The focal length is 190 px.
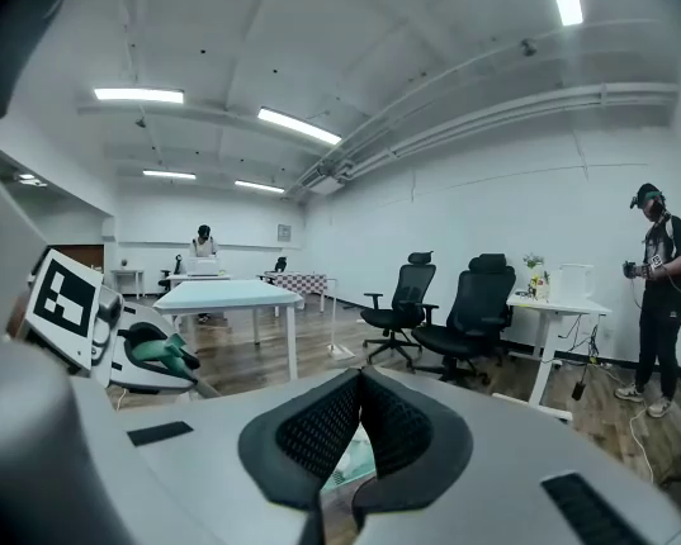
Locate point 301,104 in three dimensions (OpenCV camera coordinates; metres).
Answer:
(-0.710, -2.751, 2.554)

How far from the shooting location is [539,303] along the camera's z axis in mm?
727

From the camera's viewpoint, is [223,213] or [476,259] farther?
[223,213]

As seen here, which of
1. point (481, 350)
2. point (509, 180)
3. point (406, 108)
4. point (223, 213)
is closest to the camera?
point (481, 350)

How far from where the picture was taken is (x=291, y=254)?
238.77 inches

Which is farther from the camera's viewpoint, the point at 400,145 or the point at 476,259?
the point at 400,145

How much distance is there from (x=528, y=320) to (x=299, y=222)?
611.9cm

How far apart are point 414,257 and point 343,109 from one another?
2755 millimetres

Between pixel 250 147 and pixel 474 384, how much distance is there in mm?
5266

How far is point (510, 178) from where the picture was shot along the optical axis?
1674 mm

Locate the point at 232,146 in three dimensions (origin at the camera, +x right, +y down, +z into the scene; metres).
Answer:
(-2.355, -2.670, 3.436)

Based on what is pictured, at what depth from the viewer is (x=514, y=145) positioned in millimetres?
1562

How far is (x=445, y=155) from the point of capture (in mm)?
2400

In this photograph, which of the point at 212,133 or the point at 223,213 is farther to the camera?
the point at 223,213

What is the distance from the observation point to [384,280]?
3480mm

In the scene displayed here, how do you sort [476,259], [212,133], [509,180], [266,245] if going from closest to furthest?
[476,259]
[509,180]
[212,133]
[266,245]

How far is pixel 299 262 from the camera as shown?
6.240 metres

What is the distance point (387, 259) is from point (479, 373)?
8.139 ft

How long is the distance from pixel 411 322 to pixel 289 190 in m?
4.971

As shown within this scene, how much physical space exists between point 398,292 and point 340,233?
9.399 feet

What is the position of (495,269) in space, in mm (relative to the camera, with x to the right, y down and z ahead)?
(1298, -28, 1314)

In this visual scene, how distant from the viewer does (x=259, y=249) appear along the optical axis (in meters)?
5.517

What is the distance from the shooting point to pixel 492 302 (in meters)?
1.228
